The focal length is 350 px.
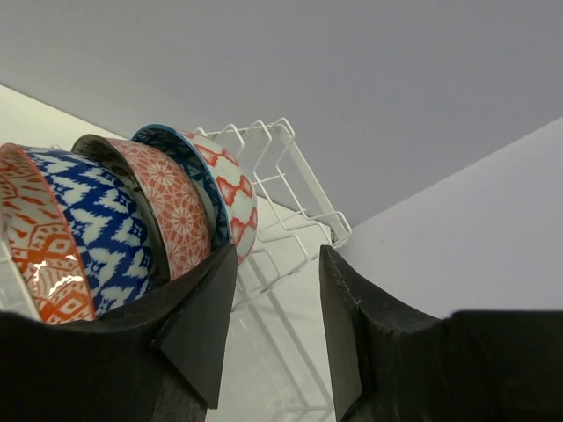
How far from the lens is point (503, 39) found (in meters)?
0.398

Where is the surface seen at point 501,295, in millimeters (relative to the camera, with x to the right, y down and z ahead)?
(294, 119, 472)

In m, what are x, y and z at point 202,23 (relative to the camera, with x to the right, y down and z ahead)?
(-0.098, -0.211, 0.390)

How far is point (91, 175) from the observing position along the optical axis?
6.19 inches

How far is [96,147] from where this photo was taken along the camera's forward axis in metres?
0.189

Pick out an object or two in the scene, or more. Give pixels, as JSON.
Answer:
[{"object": "dish rack", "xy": [281, 168]}]

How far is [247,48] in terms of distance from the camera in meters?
0.416

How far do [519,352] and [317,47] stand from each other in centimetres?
43.4

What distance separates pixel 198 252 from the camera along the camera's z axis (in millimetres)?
183

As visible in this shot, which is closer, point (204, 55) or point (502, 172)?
point (204, 55)

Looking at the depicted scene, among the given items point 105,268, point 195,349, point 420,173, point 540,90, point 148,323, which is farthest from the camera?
point 420,173

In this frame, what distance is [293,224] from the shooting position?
0.693 metres

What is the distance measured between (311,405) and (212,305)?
20.65 inches

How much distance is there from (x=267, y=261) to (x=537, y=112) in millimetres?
469

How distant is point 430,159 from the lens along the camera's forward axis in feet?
1.875

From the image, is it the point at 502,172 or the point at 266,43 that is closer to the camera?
the point at 266,43

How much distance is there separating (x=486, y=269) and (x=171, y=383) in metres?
0.534

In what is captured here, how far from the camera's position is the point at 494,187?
0.531m
